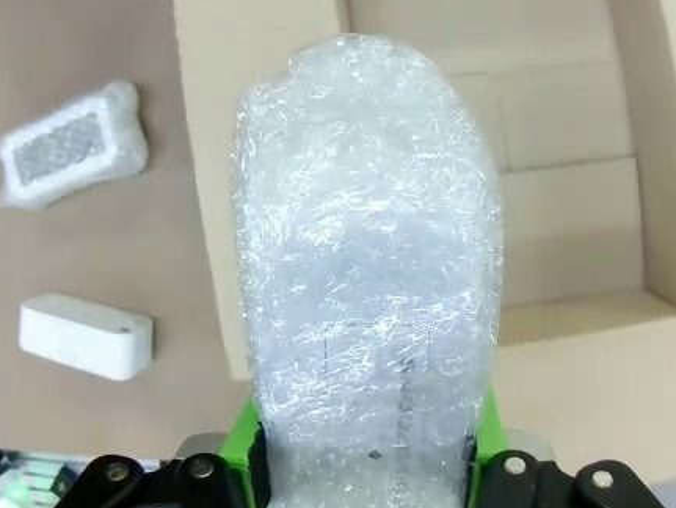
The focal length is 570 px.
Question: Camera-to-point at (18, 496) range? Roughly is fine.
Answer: around 32 inches

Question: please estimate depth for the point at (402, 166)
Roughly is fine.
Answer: around 4 inches

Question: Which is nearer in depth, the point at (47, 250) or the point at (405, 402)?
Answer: the point at (405, 402)

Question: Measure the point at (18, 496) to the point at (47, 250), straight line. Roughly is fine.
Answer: around 21 inches

